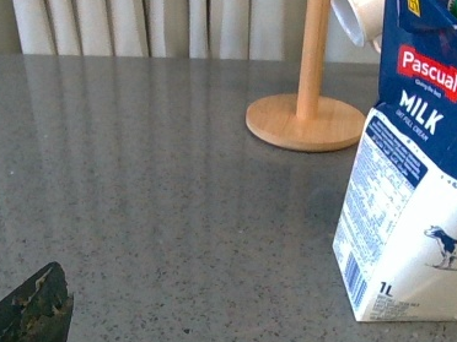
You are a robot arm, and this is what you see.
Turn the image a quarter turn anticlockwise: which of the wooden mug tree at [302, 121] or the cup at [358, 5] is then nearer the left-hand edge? the cup
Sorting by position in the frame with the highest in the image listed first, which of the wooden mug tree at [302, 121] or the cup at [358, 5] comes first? the cup
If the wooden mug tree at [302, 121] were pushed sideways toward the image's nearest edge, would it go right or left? right
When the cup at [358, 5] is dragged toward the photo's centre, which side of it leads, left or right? left
